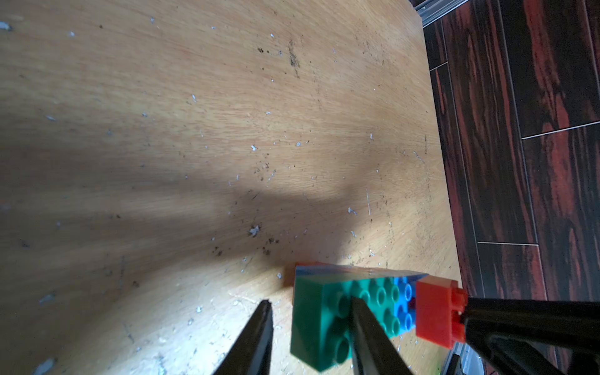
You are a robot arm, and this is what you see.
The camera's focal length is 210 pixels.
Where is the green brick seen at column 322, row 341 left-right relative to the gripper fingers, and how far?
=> 0.6 centimeters right
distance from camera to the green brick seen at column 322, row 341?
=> 8.1 centimeters
